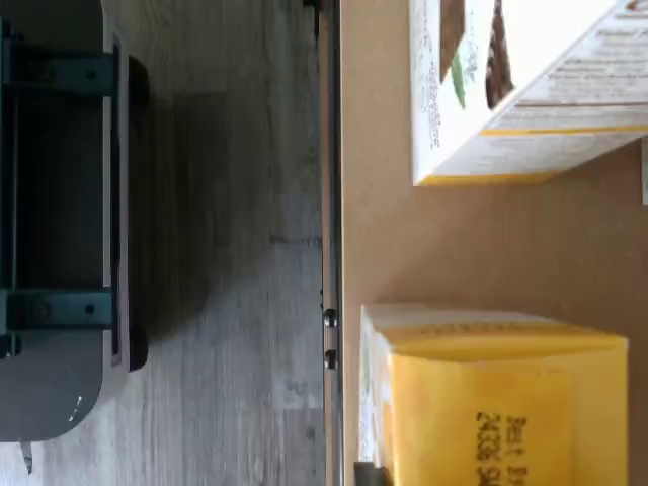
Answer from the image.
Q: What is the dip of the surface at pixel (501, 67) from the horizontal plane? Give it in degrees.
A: 89
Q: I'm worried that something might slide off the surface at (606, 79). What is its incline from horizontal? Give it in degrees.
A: 89
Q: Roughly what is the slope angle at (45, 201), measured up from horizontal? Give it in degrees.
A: 3
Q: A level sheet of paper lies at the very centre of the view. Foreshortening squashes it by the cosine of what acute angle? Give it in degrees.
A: 4
